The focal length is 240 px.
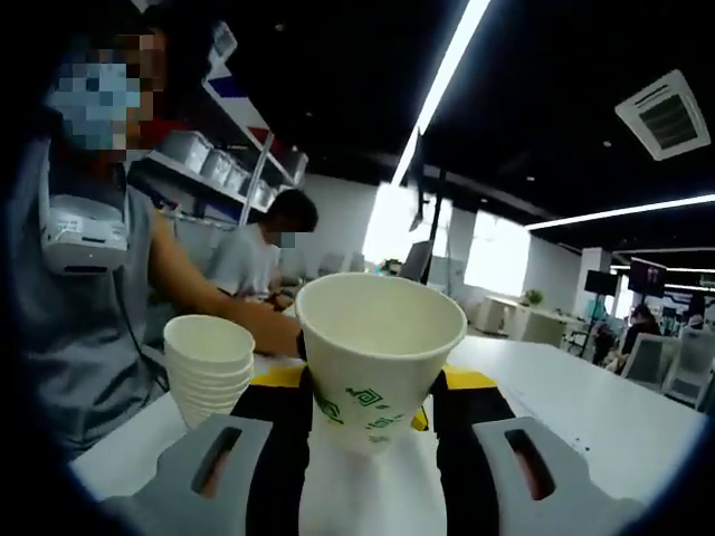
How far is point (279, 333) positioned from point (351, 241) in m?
4.784

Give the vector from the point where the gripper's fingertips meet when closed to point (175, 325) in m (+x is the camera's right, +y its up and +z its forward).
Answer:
(-0.156, 0.007, 0.003)

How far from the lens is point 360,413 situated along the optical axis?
85 mm

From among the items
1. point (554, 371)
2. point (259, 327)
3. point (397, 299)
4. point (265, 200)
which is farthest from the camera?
point (265, 200)

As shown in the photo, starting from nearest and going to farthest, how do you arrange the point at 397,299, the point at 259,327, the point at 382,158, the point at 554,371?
the point at 397,299
the point at 259,327
the point at 554,371
the point at 382,158

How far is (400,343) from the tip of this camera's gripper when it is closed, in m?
0.012

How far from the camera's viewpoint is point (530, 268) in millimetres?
4934

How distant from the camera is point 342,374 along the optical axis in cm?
7.7

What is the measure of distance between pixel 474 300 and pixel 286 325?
5253 mm

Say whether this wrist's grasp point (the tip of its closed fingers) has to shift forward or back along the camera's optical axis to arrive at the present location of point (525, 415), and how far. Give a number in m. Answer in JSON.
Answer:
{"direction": "forward", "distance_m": 0.166}

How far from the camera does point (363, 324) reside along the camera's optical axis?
0.128 meters

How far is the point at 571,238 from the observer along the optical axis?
455.1 centimetres

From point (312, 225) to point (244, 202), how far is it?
1.361 m

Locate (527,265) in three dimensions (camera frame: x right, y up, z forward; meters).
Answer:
(3.981, -0.078, 4.944)

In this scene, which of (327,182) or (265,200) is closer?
(265,200)

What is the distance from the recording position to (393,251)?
508.2 cm

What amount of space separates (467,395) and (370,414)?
0.134ft

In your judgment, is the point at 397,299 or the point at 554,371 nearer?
the point at 397,299

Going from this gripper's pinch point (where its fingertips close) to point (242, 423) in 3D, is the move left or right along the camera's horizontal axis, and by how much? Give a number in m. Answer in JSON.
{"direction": "left", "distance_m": 0.052}

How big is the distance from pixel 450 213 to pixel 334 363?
215.18 inches

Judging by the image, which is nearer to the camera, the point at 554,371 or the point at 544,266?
the point at 554,371

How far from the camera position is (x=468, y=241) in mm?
5043

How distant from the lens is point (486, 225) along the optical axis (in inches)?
199.01

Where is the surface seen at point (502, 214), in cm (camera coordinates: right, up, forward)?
(324.9, 114.3, 501.4)

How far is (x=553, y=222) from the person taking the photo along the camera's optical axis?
380.6 cm

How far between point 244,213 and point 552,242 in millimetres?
6793

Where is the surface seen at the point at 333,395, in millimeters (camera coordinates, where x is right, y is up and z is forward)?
(-14, -55, 85)
